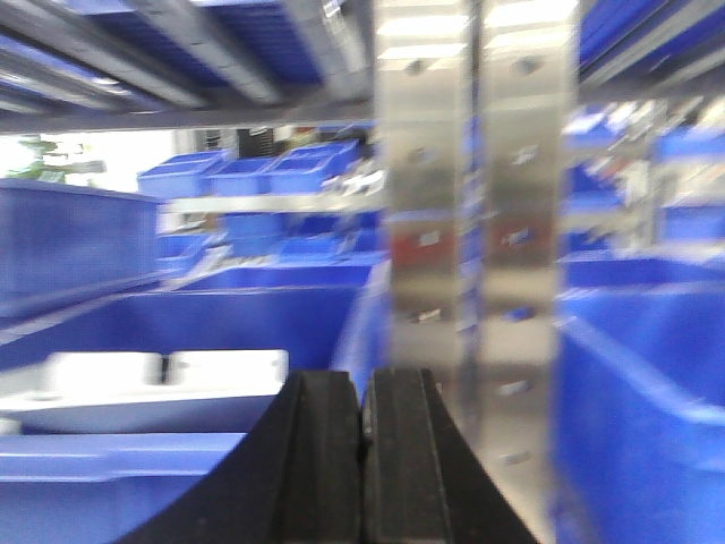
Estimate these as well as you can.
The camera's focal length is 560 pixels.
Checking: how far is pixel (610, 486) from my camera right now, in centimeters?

Somewhere near 45.8 centimeters.

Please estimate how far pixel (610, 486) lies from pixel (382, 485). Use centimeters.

Looks like 46.1 centimeters.

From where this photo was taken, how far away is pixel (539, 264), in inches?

Somewhere near 13.5 inches.

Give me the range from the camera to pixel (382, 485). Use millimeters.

78 millimeters, roughly.

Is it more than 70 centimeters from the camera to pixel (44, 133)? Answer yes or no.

Yes.

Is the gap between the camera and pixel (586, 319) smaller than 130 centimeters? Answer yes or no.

Yes.

